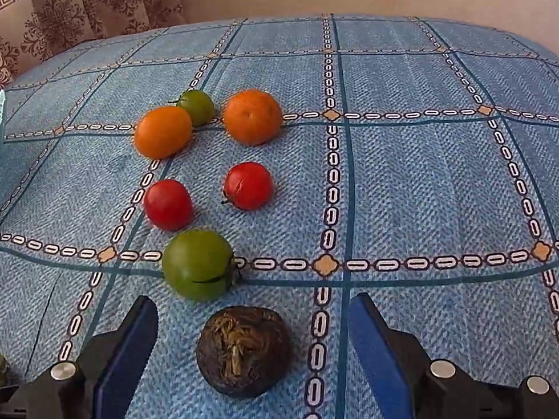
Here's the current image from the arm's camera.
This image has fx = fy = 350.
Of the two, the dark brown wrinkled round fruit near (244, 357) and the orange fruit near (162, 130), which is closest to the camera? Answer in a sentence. Weighing the dark brown wrinkled round fruit near (244, 357) against the orange fruit near (162, 130) for camera distance, the nearer is the dark brown wrinkled round fruit.
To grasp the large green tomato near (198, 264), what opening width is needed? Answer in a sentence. A gripper closing on the large green tomato near (198, 264) needs an opening of about 0.034 metres.
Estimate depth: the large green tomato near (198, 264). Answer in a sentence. The distance between the lens and the large green tomato near (198, 264) is 0.153 metres.
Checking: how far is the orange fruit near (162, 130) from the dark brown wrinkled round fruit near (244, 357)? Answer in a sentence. Taking depth into account, the orange fruit near (162, 130) and the dark brown wrinkled round fruit near (244, 357) are 0.166 metres apart.
